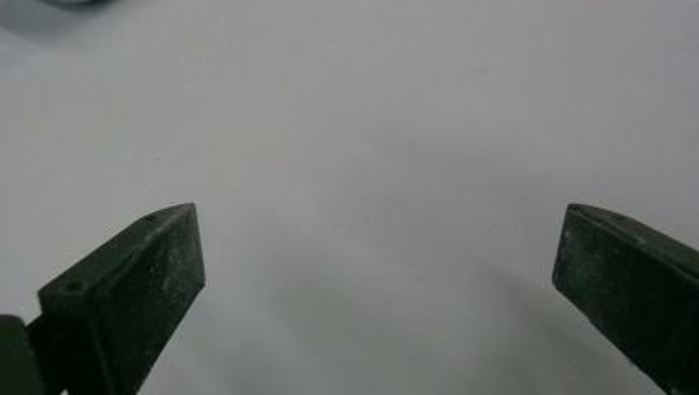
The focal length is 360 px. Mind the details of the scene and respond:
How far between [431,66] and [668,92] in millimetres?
95

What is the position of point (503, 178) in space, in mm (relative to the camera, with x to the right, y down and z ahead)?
(56, -7, 129)

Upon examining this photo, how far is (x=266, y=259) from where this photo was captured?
0.402 ft

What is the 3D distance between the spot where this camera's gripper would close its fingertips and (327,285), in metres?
0.027

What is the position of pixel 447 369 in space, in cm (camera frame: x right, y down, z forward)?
(2.7, 4.7, 9.8)

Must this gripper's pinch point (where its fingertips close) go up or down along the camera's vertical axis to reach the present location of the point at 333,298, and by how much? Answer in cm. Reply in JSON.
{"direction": "down", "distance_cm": 2.5}

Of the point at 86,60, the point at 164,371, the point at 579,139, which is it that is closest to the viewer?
the point at 164,371

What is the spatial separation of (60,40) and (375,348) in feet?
0.889

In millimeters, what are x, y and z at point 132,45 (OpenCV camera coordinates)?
(-129, -91, 213)

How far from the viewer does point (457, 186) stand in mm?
130

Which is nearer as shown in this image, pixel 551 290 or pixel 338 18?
pixel 551 290

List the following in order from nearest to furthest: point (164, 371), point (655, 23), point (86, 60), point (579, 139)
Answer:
point (164, 371) → point (579, 139) → point (655, 23) → point (86, 60)

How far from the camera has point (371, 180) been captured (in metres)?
0.136

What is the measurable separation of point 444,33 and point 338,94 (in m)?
0.067

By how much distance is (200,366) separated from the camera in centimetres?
10.6

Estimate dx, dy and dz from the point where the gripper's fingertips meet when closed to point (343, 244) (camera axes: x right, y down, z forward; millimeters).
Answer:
(-11, 10, 10)

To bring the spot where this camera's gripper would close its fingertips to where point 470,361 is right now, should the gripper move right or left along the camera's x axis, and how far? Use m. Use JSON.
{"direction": "right", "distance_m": 0.025}

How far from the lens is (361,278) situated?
0.114 meters

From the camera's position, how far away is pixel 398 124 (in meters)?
0.151

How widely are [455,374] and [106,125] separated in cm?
18.5

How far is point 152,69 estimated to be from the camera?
0.640 ft

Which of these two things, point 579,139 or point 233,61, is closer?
point 579,139

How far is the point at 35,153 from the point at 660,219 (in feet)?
0.834

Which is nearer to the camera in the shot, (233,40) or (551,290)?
(551,290)

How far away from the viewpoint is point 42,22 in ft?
0.803

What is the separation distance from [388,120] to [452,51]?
0.180 feet

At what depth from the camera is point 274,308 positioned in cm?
11.2
